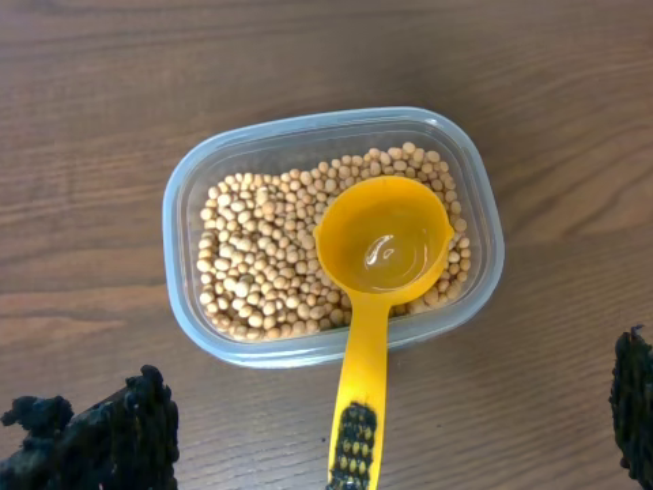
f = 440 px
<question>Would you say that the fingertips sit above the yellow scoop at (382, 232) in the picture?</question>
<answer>no</answer>
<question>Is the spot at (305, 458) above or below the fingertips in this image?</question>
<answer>below</answer>
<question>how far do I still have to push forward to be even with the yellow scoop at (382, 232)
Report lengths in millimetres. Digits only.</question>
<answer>145</answer>
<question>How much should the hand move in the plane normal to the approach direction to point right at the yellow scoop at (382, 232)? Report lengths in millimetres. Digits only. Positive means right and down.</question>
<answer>2, 22</answer>
